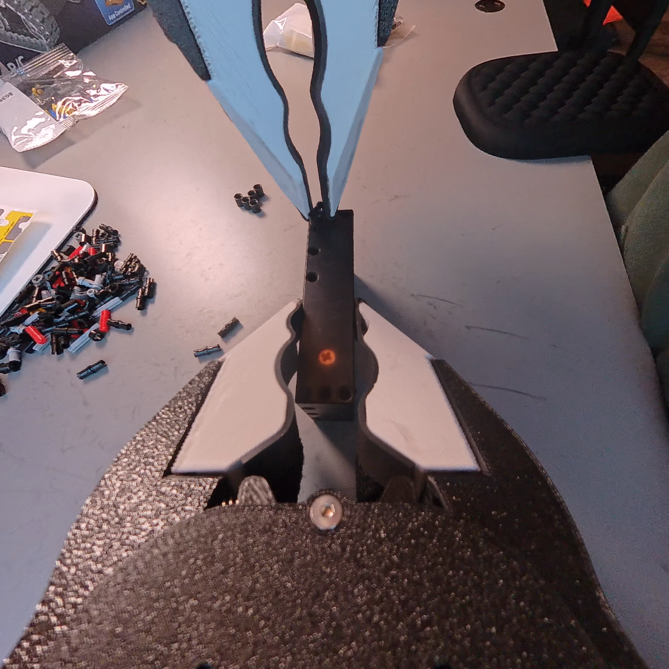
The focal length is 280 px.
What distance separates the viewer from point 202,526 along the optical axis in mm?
50

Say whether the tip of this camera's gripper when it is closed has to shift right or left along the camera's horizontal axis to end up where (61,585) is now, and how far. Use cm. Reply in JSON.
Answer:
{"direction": "left", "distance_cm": 4.5}

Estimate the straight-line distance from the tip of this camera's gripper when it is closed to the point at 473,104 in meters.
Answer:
0.25

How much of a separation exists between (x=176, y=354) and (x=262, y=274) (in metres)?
0.08

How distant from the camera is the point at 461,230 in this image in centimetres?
21.4

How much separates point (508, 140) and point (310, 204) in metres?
0.20

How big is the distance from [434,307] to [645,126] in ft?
0.79

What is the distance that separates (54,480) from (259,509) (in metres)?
0.18

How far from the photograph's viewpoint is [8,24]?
0.30m

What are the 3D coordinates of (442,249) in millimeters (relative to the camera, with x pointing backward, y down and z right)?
(-208, -63, 80)

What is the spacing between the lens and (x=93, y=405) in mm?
174

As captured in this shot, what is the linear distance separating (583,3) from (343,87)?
1259 millimetres

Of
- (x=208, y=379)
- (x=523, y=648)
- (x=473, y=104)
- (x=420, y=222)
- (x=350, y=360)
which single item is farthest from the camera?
(x=473, y=104)

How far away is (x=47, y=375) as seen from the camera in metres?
0.18

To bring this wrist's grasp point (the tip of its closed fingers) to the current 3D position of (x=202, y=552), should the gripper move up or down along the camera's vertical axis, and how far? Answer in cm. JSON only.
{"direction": "down", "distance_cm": 5.1}

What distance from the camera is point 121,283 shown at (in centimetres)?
20.6

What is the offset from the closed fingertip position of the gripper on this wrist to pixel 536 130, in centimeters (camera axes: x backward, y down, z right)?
(-7.4, -15.1, 16.3)

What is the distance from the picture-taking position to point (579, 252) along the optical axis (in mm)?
199

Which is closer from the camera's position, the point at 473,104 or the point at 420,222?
the point at 420,222

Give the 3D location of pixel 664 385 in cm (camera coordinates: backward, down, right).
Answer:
(-15.5, 2.8, 18.2)

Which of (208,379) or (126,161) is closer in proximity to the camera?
(208,379)

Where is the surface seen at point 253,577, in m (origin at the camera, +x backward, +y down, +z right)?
(-0.044, 0.038, -0.013)

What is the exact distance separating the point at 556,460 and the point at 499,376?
0.05m

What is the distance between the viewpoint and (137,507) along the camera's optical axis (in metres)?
0.06

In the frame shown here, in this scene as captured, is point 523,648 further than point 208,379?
No

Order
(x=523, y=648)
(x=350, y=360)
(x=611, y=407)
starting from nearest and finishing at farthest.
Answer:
1. (x=523, y=648)
2. (x=350, y=360)
3. (x=611, y=407)

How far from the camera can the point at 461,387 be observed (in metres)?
0.09
